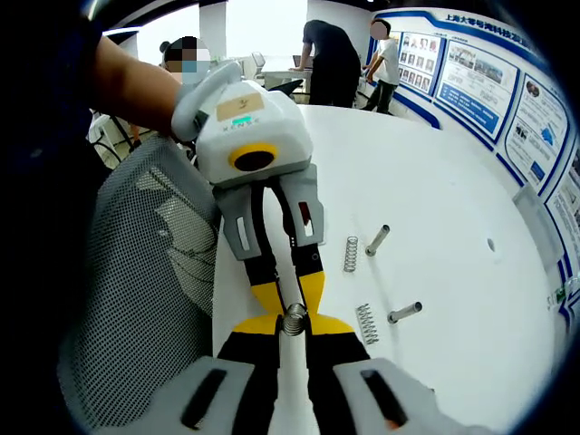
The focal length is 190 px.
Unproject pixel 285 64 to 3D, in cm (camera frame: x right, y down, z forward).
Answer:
(-9.1, -192.6, 172.2)

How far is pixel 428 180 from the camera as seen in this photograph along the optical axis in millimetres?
392

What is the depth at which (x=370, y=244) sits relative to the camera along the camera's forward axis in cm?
25.4

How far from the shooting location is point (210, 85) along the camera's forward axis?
0.08 m

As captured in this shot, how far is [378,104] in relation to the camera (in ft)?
6.16

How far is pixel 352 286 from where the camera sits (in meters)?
0.23

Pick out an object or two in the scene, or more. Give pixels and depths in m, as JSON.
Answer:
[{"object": "pins", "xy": [379, 239], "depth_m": 0.229}]

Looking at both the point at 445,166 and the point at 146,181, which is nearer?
the point at 146,181

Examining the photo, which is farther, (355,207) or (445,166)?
(445,166)

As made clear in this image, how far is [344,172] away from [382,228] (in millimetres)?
195

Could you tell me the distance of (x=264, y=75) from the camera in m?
1.53

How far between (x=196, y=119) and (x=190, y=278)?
21.2 cm

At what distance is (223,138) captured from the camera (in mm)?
82

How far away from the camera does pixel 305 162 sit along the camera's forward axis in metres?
0.13

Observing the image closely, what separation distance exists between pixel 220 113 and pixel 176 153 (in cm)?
19.6

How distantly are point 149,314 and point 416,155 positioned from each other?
68.9cm

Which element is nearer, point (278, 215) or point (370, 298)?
point (370, 298)

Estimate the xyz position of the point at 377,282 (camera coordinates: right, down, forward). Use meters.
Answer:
(0.114, 0.079, 0.234)
